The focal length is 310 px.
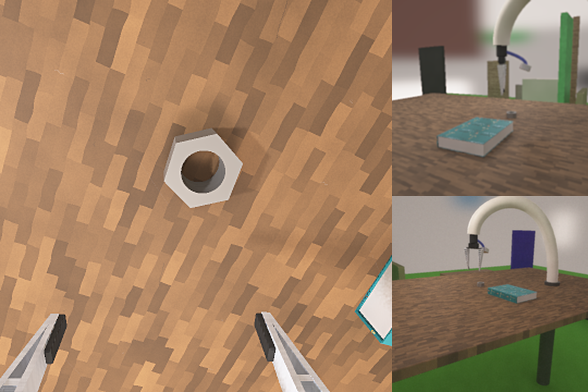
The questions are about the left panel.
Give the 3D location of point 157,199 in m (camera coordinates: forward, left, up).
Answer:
(0.195, 0.025, -0.002)

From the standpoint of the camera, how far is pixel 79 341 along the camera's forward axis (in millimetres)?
230

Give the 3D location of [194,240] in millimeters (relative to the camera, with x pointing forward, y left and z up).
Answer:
(208, 1, -30)

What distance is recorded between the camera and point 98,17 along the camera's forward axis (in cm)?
15.6

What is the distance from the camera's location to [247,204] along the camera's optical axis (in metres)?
0.202

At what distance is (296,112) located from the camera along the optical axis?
18.4 centimetres

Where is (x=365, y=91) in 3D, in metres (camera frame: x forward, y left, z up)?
(0.184, -0.096, 0.060)

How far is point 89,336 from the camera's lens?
22.9cm

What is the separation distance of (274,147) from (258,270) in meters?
0.088

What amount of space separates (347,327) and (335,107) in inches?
6.67

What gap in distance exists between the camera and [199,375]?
0.832 feet

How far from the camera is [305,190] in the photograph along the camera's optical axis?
0.202 m

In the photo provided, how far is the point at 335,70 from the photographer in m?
0.178

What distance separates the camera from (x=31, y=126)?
17.1 centimetres
